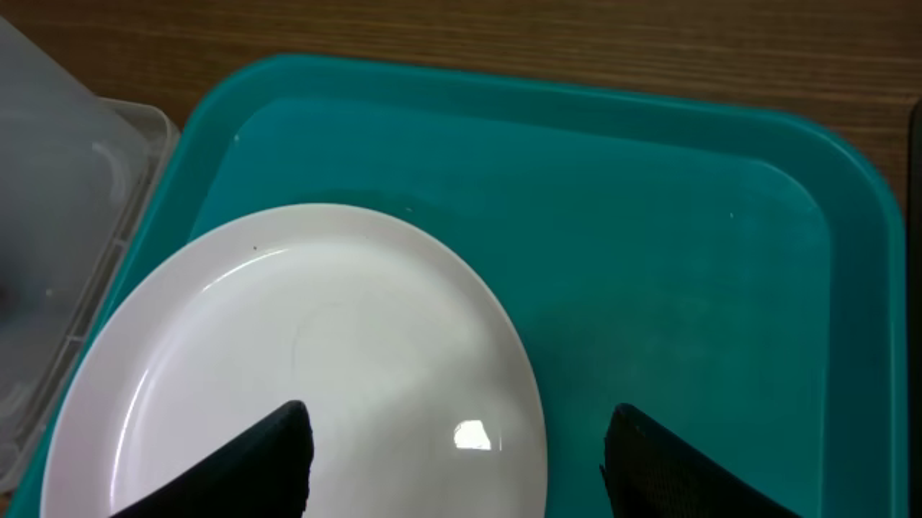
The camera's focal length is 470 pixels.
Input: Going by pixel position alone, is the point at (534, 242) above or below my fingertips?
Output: Above.
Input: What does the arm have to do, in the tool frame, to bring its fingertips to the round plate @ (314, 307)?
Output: Left by 2.4 inches, down by 1.2 inches and forward by 3.8 inches.
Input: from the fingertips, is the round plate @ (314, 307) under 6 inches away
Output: Yes.
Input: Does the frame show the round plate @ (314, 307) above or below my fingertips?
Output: Above.
